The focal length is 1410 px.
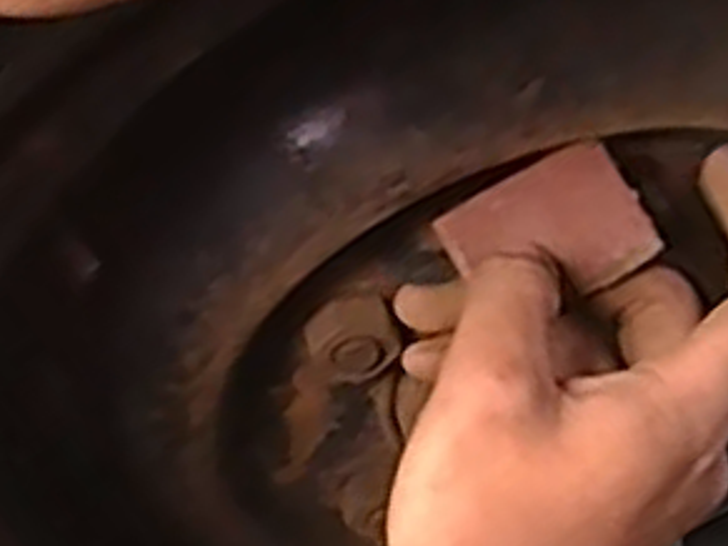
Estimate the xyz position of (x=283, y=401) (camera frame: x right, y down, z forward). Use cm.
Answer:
(-2.7, 4.4, 47.9)

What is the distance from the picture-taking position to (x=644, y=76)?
0.383m

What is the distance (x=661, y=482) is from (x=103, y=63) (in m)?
0.166

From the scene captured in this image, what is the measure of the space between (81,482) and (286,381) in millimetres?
97

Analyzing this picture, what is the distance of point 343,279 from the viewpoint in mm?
441

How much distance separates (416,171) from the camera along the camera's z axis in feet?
1.274

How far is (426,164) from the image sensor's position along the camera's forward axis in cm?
38.8

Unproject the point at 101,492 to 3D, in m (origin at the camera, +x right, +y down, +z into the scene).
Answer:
(-0.098, 0.082, 0.520)

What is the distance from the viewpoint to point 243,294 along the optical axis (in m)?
0.411

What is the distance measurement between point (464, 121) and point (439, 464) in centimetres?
9.9

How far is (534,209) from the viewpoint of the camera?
390mm

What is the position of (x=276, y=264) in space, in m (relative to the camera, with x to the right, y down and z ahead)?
(-0.025, -0.002, 0.403)

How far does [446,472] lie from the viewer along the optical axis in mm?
337

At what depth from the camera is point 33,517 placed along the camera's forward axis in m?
0.502

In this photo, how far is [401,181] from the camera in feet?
1.277
